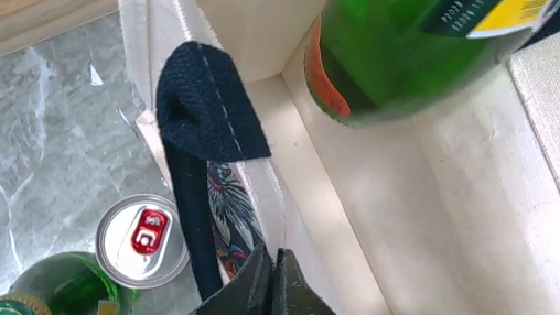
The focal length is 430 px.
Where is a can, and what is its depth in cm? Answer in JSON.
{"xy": [139, 241], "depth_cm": 23.2}
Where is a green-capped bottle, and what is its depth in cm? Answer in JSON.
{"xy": [423, 15], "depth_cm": 13.9}
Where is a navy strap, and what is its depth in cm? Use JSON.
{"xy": [208, 121], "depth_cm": 12.7}
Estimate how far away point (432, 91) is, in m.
0.168
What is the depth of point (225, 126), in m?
0.127
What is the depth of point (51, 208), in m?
0.344
